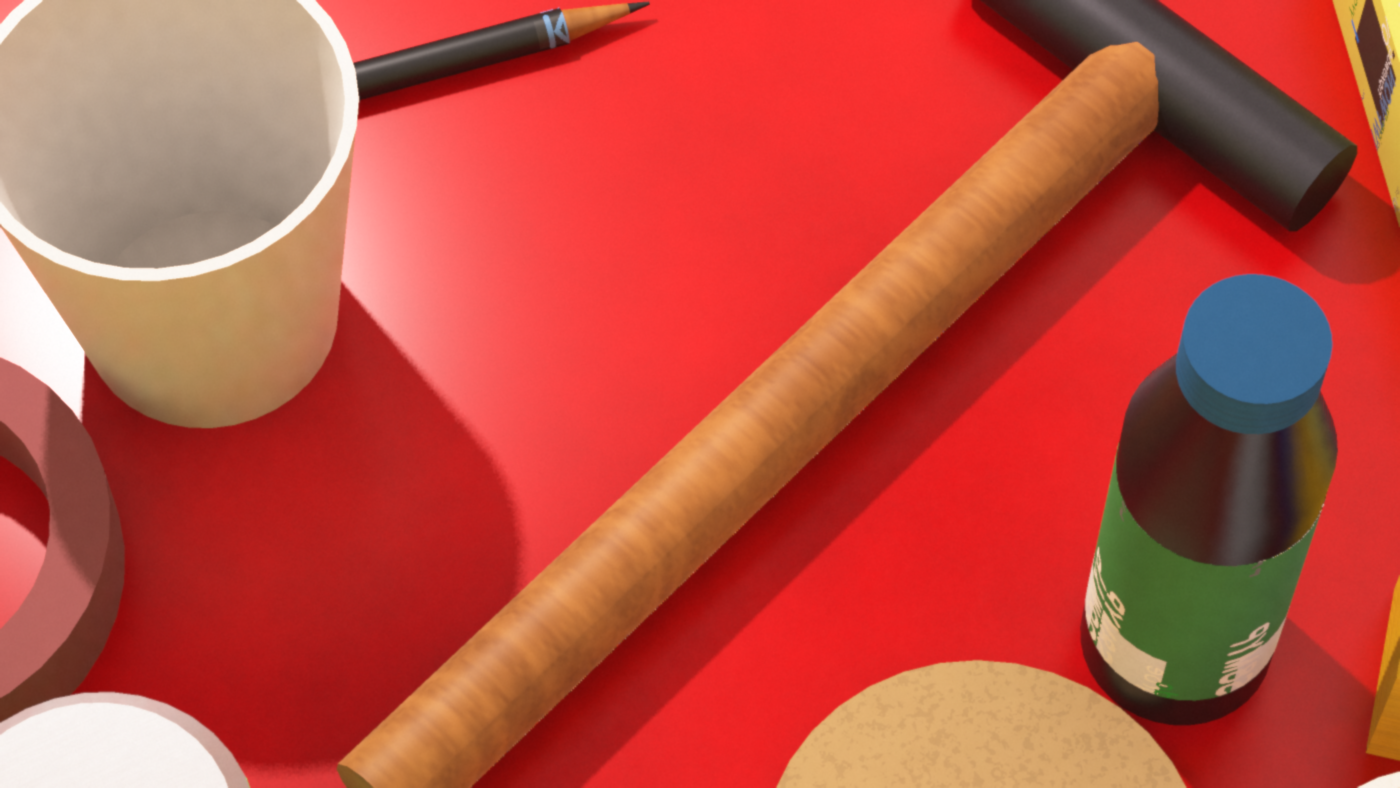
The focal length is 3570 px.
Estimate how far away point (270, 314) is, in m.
0.821
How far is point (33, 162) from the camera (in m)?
0.839
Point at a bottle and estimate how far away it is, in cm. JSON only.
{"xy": [1212, 505], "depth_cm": 74.0}
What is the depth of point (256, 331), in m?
0.825
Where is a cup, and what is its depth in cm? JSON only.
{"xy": [182, 184], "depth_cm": 88.7}
